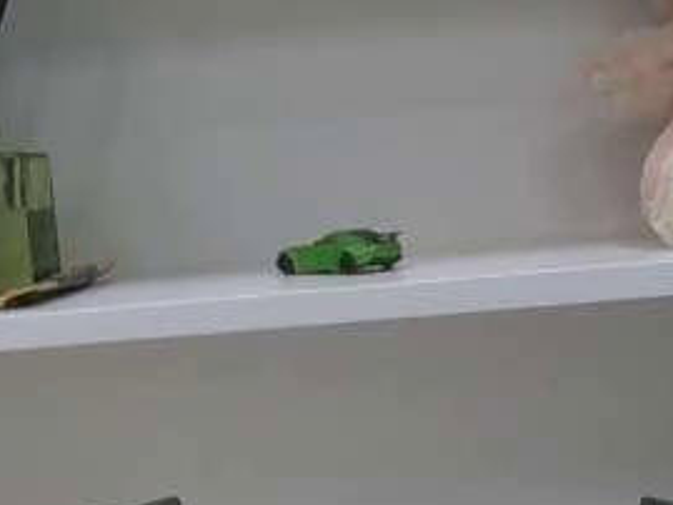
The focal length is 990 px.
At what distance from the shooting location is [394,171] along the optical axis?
734 mm

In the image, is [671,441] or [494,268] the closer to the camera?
[494,268]

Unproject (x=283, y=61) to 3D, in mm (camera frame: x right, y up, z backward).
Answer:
(-38, 140, -730)

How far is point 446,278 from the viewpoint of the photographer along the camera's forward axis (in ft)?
1.651

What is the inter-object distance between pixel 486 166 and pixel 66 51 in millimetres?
321

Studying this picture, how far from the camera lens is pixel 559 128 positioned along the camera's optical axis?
727 millimetres

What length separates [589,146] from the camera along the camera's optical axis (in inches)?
28.63

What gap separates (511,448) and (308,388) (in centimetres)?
16.2

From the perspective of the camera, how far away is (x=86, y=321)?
0.504 meters

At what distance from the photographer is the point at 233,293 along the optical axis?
525 mm

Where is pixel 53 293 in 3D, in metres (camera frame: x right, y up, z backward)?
(-0.165, -0.025, -0.580)

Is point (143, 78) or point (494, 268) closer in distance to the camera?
point (494, 268)

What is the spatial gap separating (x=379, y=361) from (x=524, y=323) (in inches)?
4.45

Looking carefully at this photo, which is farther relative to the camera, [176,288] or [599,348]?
[599,348]

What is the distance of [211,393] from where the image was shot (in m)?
0.750

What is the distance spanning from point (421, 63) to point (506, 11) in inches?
2.85

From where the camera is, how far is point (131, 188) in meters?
0.741

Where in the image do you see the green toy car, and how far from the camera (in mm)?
[339,253], 566 mm
